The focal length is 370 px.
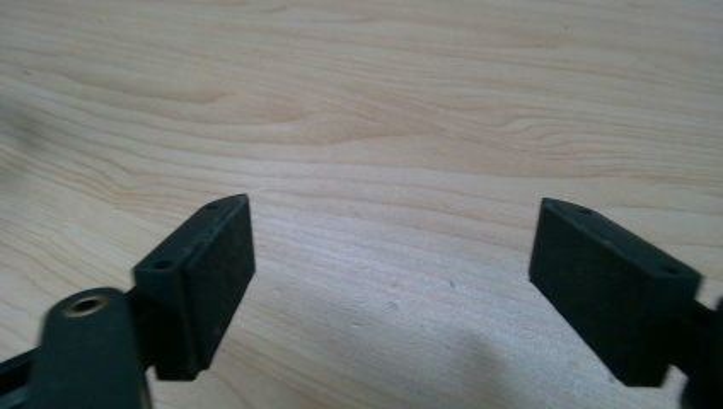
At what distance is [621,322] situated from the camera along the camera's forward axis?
0.224 ft

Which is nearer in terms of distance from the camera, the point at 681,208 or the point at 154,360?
the point at 154,360

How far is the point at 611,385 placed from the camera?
11.4 cm

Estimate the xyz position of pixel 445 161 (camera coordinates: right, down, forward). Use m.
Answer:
(0.039, -0.020, 0.172)

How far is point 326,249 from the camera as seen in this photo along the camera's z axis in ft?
0.483

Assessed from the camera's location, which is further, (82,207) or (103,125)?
(103,125)

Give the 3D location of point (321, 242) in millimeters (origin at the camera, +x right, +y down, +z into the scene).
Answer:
(-16, 16, 149)

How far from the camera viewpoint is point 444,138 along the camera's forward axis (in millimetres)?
181

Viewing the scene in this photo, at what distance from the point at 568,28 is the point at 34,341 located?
0.311 m

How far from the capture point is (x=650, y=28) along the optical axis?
230 mm

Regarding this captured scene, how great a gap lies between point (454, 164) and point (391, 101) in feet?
0.176

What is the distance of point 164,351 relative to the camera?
0.218 feet

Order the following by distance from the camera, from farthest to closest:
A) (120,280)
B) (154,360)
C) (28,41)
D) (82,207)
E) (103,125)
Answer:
(28,41), (103,125), (82,207), (120,280), (154,360)

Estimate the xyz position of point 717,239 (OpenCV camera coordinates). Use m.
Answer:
(0.138, 0.014, 0.143)

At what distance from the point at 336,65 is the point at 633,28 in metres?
0.188

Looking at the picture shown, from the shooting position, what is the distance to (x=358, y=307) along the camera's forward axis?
0.436 feet

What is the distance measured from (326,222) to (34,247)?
0.405ft

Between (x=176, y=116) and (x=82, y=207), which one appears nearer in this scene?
(x=82, y=207)

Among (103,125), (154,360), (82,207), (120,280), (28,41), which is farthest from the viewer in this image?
(28,41)

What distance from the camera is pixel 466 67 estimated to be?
0.701 feet

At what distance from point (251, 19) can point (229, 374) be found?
23.3 cm

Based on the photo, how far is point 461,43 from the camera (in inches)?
9.01

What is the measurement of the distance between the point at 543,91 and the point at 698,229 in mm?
95
